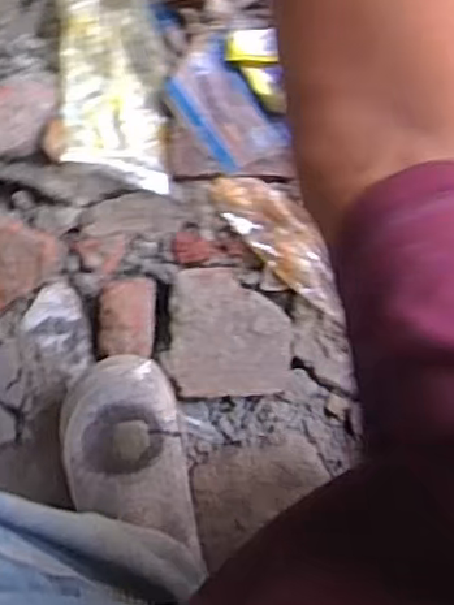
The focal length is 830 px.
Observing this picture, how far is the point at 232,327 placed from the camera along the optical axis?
0.688m

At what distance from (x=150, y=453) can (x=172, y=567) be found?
3.71 inches

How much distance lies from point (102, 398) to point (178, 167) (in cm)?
19.7

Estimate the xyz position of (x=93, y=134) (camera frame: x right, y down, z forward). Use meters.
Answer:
(-0.110, -0.138, 0.672)

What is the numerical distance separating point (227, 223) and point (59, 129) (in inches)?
6.47

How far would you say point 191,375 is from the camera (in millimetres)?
684

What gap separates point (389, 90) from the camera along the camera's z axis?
11.60 inches

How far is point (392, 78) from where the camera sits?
29.3 centimetres

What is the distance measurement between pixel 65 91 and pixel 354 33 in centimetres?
41.3

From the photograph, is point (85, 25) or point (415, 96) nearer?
point (415, 96)

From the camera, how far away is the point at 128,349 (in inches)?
26.56

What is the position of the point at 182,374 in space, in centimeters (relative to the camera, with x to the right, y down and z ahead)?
(-3.7, 5.8, 68.0)

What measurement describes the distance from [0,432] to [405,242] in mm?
505

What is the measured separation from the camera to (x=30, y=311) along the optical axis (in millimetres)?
711

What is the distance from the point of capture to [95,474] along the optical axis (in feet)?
2.149

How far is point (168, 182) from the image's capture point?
26.81 inches

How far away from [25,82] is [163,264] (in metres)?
0.189

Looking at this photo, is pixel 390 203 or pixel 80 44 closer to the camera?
pixel 390 203

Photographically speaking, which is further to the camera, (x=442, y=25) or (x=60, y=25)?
(x=60, y=25)

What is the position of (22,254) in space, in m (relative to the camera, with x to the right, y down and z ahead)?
(-0.168, -0.040, 0.672)

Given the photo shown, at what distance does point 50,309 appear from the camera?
27.66 inches
